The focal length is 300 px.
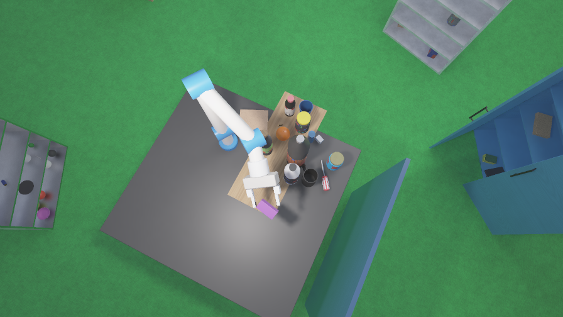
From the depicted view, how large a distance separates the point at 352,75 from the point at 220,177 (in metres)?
1.676

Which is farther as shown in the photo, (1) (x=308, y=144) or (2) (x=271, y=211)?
(1) (x=308, y=144)

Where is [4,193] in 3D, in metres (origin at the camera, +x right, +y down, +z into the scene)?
(-1.770, 0.223, 1.893)

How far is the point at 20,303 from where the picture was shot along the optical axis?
2068 millimetres

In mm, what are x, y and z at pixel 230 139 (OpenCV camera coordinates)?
(-232, -84, 1342)

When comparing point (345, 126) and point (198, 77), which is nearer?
point (198, 77)

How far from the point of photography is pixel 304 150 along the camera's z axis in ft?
3.795

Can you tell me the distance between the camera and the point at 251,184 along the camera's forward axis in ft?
3.483

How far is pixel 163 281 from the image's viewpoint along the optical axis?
211.1 centimetres

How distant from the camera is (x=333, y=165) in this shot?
4.312 feet

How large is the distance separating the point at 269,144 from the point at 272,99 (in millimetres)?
1283

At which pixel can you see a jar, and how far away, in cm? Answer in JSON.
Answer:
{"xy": [303, 122], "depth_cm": 132.6}

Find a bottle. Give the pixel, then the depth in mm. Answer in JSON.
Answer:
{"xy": [289, 106], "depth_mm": 1357}

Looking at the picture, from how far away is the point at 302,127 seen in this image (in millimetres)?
1356

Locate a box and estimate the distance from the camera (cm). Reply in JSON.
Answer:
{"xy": [255, 118], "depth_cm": 141.2}

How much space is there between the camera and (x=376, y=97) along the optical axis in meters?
2.497

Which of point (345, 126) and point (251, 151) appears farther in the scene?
point (345, 126)

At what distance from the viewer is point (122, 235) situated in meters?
1.314

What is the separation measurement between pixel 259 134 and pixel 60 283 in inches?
82.21

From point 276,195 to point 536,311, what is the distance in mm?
2272
